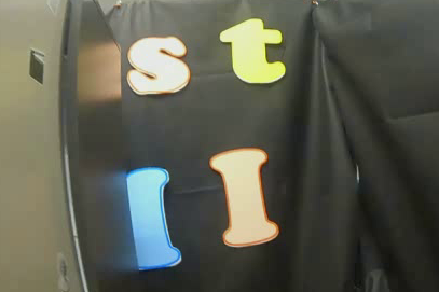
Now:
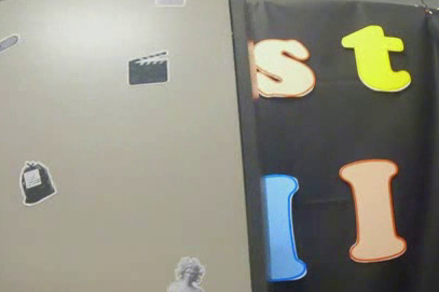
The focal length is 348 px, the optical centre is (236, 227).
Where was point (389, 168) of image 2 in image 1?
[259, 157]
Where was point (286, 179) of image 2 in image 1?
[156, 171]
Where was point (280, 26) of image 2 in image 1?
[162, 24]
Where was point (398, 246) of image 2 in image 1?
[271, 230]
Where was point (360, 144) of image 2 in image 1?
[231, 135]
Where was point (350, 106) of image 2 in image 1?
[223, 98]
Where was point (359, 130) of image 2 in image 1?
[231, 122]
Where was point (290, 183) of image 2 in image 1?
[161, 175]
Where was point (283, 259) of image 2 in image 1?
[155, 247]
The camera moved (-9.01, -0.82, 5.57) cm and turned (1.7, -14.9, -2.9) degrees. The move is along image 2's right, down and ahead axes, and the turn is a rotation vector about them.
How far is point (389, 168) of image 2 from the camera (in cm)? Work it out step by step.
In image 1: (259, 157)
Lens distortion: too large to triangulate
Estimated depth ~ 85.5 cm
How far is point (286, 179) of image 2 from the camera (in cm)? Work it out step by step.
In image 1: (156, 171)
Lens distortion: too large to triangulate
Estimated depth ~ 85.2 cm
